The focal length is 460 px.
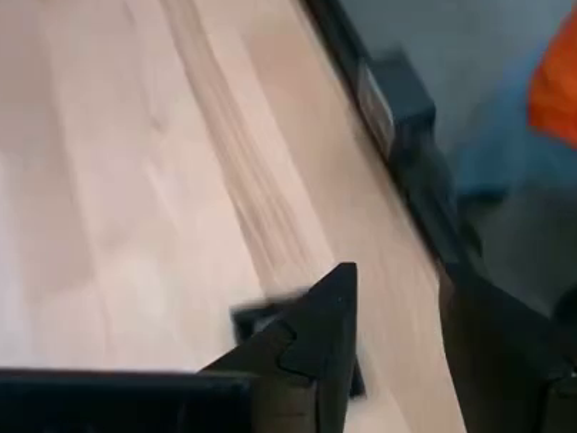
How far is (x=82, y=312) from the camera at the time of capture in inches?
11.60

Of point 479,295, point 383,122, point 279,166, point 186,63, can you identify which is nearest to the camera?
point 479,295

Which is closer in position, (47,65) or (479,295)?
(479,295)

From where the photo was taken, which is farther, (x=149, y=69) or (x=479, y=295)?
(x=149, y=69)

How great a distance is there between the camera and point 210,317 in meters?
0.278

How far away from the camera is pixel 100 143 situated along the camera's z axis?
0.334m

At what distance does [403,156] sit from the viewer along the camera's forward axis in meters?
0.261

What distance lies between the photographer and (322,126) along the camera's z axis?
0.307m

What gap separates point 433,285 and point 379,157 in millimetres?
87

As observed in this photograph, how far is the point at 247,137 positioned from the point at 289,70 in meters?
0.059

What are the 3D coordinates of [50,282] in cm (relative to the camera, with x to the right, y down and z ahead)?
(-14.5, 4.0, 30.5)

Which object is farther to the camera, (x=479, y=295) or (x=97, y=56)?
(x=97, y=56)

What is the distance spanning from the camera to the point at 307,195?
0.292 metres

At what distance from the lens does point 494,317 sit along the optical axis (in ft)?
0.240

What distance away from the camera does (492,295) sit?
0.082 metres

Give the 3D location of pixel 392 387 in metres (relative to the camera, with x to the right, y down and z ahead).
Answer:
(0.056, 0.092, 0.246)

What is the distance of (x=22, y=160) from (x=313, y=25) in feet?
0.740

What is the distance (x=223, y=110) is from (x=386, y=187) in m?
0.126

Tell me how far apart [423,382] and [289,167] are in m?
0.152

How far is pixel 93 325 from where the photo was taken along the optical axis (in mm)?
291

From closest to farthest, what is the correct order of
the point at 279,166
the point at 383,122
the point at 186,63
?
the point at 383,122 < the point at 279,166 < the point at 186,63

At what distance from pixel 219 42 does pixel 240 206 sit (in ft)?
0.436

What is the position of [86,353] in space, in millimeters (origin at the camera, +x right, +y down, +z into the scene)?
(-116, 79, 285)
